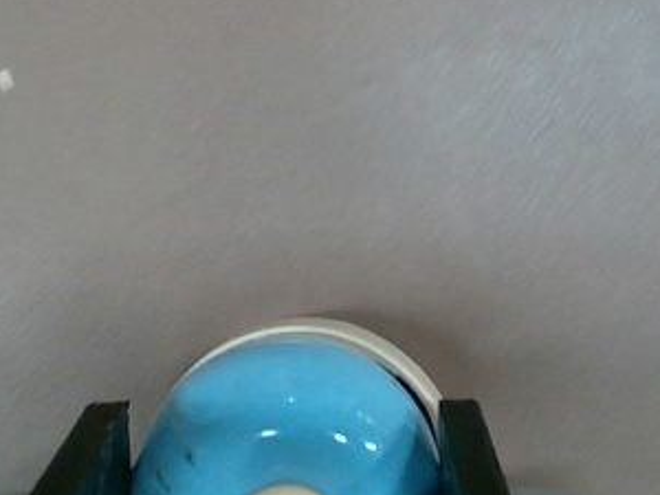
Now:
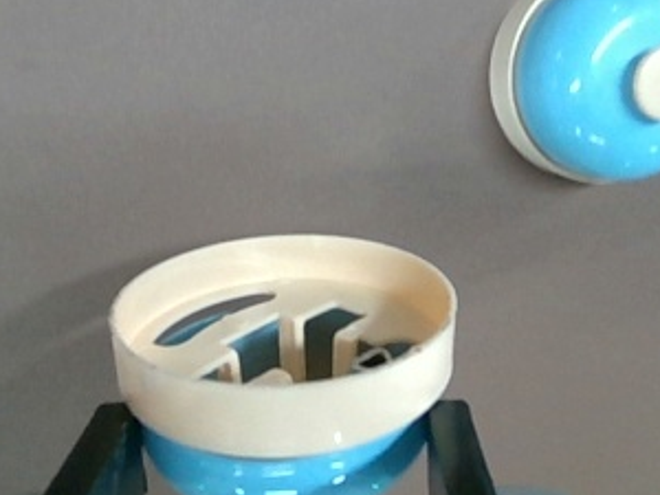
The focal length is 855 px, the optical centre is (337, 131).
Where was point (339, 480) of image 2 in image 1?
moved
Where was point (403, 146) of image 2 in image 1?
out of view
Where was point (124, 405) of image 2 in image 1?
on the gripper
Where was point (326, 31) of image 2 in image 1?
out of view
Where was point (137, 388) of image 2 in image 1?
moved
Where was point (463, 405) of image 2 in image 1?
on the gripper
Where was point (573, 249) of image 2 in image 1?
out of view
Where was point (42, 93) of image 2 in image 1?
out of view
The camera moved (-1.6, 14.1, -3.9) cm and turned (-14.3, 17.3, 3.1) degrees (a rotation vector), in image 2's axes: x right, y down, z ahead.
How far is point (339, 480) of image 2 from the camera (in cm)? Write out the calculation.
Same point in image 1: it moved, so can't triangulate
Depth ≈ 13.7 cm
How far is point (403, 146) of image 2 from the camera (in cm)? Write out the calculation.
Same point in image 1: out of view, so can't triangulate
Depth ≈ 24.6 cm
